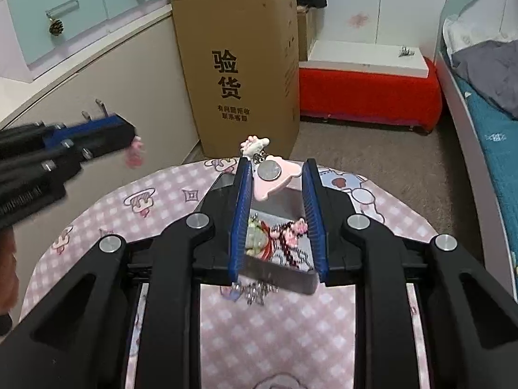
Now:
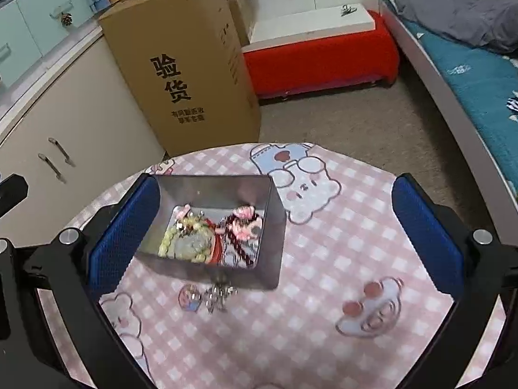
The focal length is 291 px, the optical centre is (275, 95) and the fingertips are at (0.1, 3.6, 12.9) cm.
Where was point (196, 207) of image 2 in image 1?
[253, 209]
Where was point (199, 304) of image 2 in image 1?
[240, 295]
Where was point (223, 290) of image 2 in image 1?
[265, 287]
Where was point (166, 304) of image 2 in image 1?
[207, 289]
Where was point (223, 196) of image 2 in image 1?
[281, 206]
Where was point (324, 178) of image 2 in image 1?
[372, 210]
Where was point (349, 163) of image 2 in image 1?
[394, 202]
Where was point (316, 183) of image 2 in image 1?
[364, 213]
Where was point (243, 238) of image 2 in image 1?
[293, 245]
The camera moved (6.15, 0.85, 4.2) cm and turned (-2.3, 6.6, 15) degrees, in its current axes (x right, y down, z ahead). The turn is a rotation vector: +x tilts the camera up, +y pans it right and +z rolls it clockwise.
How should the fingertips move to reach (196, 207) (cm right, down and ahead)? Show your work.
In image 1: (253, 209)
Lens distortion: too large to triangulate
Depth by eye ≈ 31.6 cm
Right of the camera ≈ -9.4 cm
Down from the camera ≈ 13.2 cm
Offset = (right, down, depth) - fingertips = (-9.4, 13.2, 31.6) - (0.1, 3.6, 12.9) = (-9.5, 9.6, 18.7) cm
Between the fingers? no
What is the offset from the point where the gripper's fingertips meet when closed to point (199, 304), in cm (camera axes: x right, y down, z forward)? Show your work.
In image 1: (240, 295)
Lens distortion: too large to triangulate
Depth by eye ≈ 22.2 cm
Right of the camera ≈ -7.4 cm
Down from the camera ≈ 20.4 cm
Offset = (right, down, depth) - fingertips = (-7.4, 20.4, 22.2) - (0.1, 3.6, 12.9) = (-7.5, 16.8, 9.3) cm
Between the fingers? no
